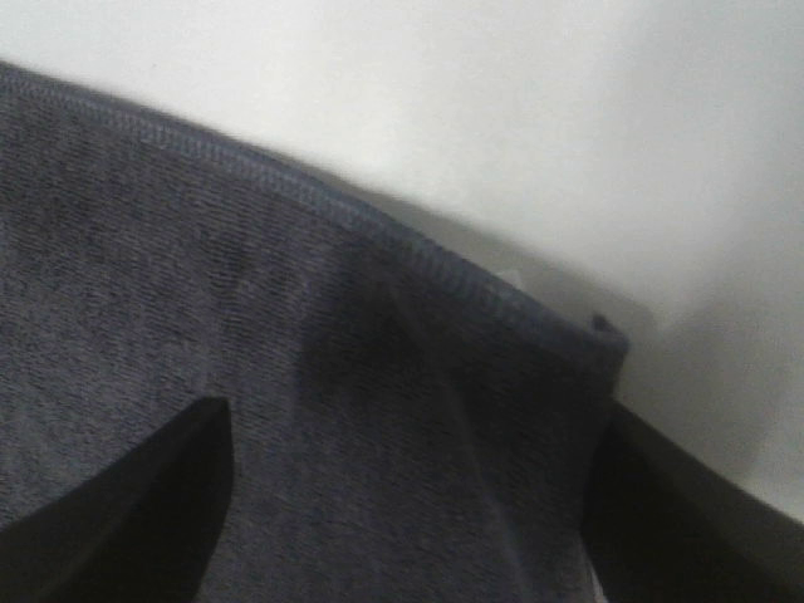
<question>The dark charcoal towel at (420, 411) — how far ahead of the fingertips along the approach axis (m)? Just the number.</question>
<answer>0.008</answer>
